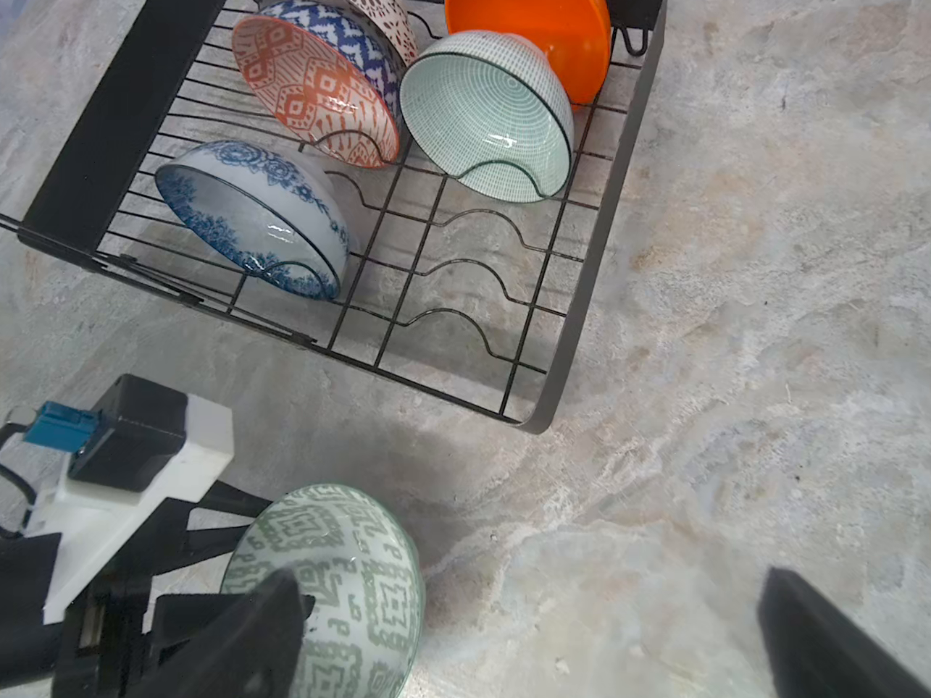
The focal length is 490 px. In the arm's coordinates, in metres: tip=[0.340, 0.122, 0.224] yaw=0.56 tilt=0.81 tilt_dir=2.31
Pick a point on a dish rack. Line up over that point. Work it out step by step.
Dish rack: pixel (461, 308)
Spot straight below the gripper: (592, 525)
Gap right in the picture ≈ -0.087 m
Gap up in the picture ≈ 0.135 m
Picture right, in the arm's axes = (cos(yaw), sin(yaw)) = (cos(0.56), sin(0.56)) = (0.847, 0.531)
Picture up, in the arm's axes = (-sin(yaw), cos(yaw)) = (-0.531, 0.847)
Move = gap right × picture right + gap up × picture up = -0.087 × (0.847, 0.531) + 0.135 × (-0.531, 0.847) = (-0.145, 0.068) m
New position = tip + move = (0.340, 0.122) + (-0.145, 0.068) = (0.195, 0.190) m
Distance to move = √((-0.145)² + 0.068²) = 0.160 m
Lined up to begin with (within 0.02 m)? 0.160 ≥ 0.02, so no
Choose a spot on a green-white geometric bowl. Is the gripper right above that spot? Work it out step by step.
Green-white geometric bowl: pixel (485, 103)
Spot straight below the gripper: (592, 525)
Gap right in the picture ≈ -0.055 m
Gap up in the picture ≈ 0.243 m
Picture right, in the arm's axes = (cos(yaw), sin(yaw)) = (cos(0.56), sin(0.56)) = (0.847, 0.531)
Picture up, in the arm's axes = (-sin(yaw), cos(yaw)) = (-0.531, 0.847)
Move = gap right × picture right + gap up × picture up = -0.055 × (0.847, 0.531) + 0.243 × (-0.531, 0.847) = (-0.176, 0.177) m
New position = tip + move = (0.340, 0.122) + (-0.176, 0.177) = (0.164, 0.299) m
Distance to move = √((-0.176)² + 0.177²) = 0.250 m
Lined up (within 0.02 m)? 0.250 ≥ 0.02, so no
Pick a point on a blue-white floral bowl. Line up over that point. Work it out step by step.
Blue-white floral bowl: pixel (224, 178)
Spot straight below the gripper: (592, 525)
Gap right in the picture ≈ -0.181 m
Gap up in the picture ≈ 0.169 m
Picture right, in the arm's axes = (cos(yaw), sin(yaw)) = (cos(0.56), sin(0.56)) = (0.847, 0.531)
Picture up, in the arm's axes = (-sin(yaw), cos(yaw)) = (-0.531, 0.847)
Move = gap right × picture right + gap up × picture up = -0.181 × (0.847, 0.531) + 0.169 × (-0.531, 0.847) = (-0.243, 0.047) m
New position = tip + move = (0.340, 0.122) + (-0.243, 0.047) = (0.097, 0.169) m
Distance to move = √((-0.243)² + 0.047²) = 0.248 m
Lined up to begin with (within 0.02 m)? 0.248 ≥ 0.02, so no
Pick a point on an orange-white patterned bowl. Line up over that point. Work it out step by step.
Orange-white patterned bowl: pixel (311, 87)
Spot straight below the gripper: (592, 525)
Gap right in the picture ≈ -0.198 m
Gap up in the picture ≈ 0.295 m
Picture right, in the arm's axes = (cos(yaw), sin(yaw)) = (cos(0.56), sin(0.56)) = (0.847, 0.531)
Picture up, in the arm's axes = (-sin(yaw), cos(yaw)) = (-0.531, 0.847)
Move = gap right × picture right + gap up × picture up = -0.198 × (0.847, 0.531) + 0.295 × (-0.531, 0.847) = (-0.324, 0.145) m
New position = tip + move = (0.340, 0.122) + (-0.324, 0.145) = (0.016, 0.267) m
Distance to move = √((-0.324)² + 0.145²) = 0.355 m
Lined up to begin with (within 0.02 m)? 0.355 ≥ 0.02, so no
